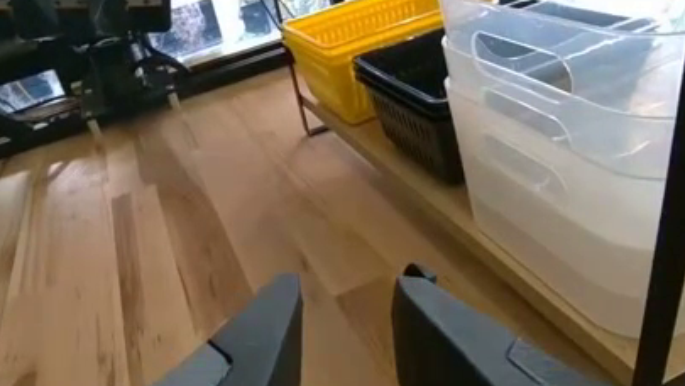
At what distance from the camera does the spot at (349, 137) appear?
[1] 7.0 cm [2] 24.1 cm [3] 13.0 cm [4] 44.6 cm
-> 4
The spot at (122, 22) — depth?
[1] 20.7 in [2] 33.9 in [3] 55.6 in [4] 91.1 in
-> 1
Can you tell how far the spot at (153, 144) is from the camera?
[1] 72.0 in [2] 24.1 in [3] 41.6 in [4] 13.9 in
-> 2
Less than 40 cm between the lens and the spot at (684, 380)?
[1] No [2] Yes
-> 2
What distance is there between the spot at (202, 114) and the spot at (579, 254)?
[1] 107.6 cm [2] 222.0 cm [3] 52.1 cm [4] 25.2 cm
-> 3
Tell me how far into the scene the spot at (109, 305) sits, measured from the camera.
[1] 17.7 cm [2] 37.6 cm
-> 2
